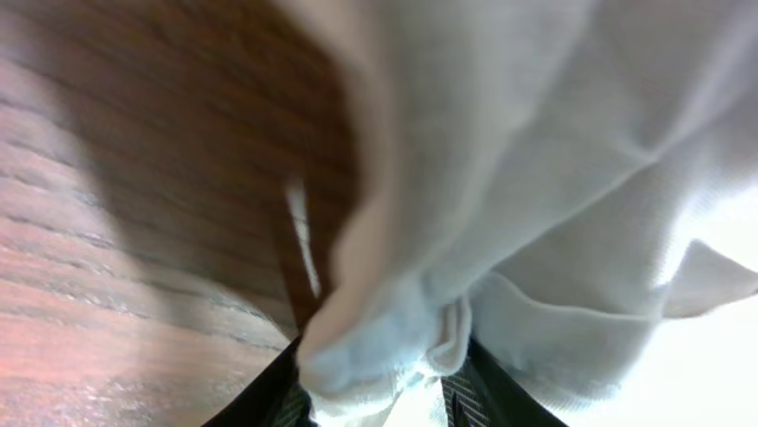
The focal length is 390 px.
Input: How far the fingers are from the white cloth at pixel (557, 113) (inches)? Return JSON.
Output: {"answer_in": 2.6}
